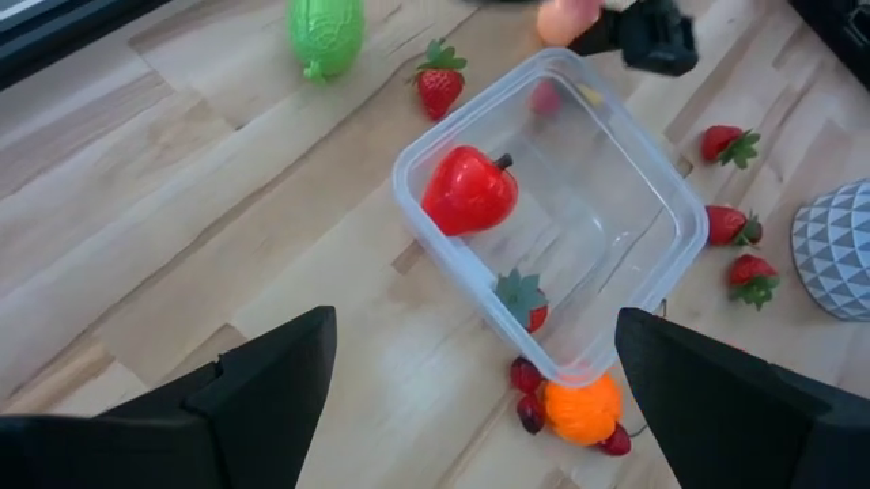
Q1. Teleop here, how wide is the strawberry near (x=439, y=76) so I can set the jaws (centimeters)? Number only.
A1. 3.5

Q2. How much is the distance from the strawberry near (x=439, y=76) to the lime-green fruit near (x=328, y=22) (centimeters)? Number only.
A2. 8.2

